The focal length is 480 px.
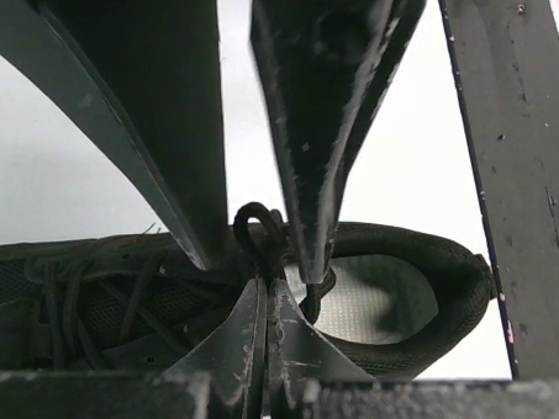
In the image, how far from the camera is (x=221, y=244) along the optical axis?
0.454ft

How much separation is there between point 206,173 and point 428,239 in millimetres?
119

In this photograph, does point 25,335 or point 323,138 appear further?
point 25,335

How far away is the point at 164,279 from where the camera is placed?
176 millimetres

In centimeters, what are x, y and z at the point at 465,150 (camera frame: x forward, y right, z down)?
(37.3, 14.3, -4.5)

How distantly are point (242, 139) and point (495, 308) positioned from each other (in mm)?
212

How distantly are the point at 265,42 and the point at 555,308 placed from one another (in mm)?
360

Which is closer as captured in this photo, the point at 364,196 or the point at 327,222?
the point at 327,222

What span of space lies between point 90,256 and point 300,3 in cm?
15.1

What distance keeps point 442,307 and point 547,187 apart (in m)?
0.22

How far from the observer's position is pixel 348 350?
19.6 cm

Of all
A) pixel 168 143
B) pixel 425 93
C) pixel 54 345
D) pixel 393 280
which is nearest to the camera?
pixel 168 143

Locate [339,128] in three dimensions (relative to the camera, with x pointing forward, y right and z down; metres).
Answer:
(0.085, 0.010, -0.014)

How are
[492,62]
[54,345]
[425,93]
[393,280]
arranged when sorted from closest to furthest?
[54,345] < [393,280] < [425,93] < [492,62]

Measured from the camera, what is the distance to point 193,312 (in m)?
0.18

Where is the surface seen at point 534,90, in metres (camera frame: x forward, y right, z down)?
(0.412, 0.215, -0.100)

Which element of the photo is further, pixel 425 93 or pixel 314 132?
pixel 425 93

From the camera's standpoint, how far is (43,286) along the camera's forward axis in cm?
17.8

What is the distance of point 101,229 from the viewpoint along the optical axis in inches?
10.60

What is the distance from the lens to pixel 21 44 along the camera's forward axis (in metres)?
0.08

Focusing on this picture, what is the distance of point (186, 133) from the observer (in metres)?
0.11

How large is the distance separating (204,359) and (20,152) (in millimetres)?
233

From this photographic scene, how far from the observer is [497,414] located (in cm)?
3.2
